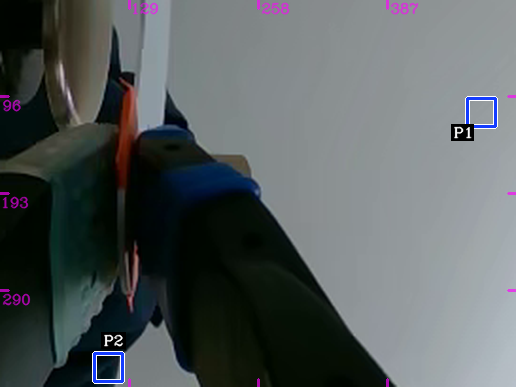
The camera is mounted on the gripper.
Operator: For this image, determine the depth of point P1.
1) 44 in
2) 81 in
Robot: 1
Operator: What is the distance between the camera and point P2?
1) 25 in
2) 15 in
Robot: 1
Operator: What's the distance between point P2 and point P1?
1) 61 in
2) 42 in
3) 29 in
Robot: 3
